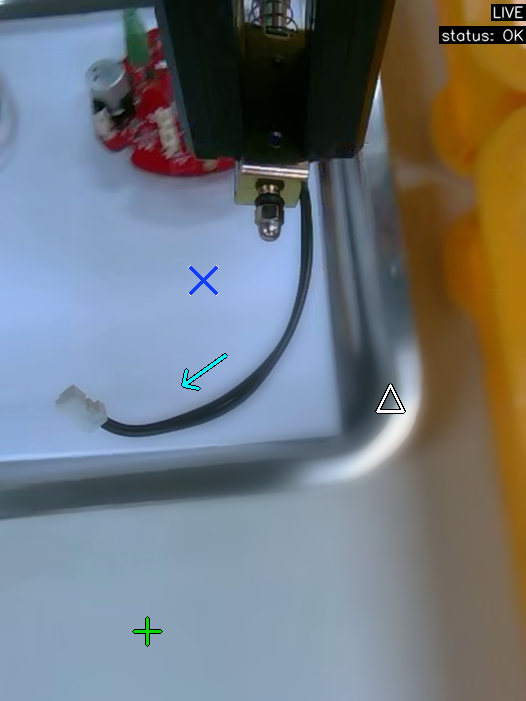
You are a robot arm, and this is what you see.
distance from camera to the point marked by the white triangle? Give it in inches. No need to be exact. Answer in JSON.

{"estimate_in": 7}

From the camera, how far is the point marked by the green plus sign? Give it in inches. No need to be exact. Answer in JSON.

{"estimate_in": 8}

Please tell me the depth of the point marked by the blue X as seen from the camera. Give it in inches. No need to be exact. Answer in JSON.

{"estimate_in": 9}

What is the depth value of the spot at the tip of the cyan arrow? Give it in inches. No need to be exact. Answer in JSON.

{"estimate_in": 9}

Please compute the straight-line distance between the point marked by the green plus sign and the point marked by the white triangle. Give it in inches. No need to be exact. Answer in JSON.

{"estimate_in": 5}

